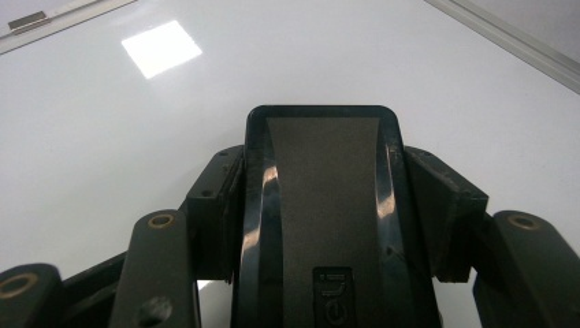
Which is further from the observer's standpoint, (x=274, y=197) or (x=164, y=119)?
(x=164, y=119)

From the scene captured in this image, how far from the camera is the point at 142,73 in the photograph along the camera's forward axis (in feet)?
0.51

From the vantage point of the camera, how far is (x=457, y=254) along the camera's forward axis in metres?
0.07

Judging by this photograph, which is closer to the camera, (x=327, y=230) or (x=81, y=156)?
(x=327, y=230)

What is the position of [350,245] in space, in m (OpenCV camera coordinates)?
(0.016, 0.021, 0.076)

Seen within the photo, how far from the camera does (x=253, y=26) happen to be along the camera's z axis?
0.582 feet

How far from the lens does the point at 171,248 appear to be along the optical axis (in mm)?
61

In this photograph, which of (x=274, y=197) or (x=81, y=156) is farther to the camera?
(x=81, y=156)

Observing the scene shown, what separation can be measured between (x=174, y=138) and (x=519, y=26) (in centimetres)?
21.0

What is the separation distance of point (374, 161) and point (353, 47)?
10.4 cm

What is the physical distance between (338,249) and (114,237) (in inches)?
3.49

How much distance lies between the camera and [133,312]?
0.05 metres

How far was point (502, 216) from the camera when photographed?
68mm

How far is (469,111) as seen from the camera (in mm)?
146

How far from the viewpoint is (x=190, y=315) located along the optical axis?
47 millimetres

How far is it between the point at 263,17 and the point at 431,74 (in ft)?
0.34

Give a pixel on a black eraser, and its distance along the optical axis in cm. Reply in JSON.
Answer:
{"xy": [322, 198], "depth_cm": 8.3}

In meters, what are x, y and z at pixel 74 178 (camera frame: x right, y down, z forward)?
(-0.092, 0.006, 0.125)
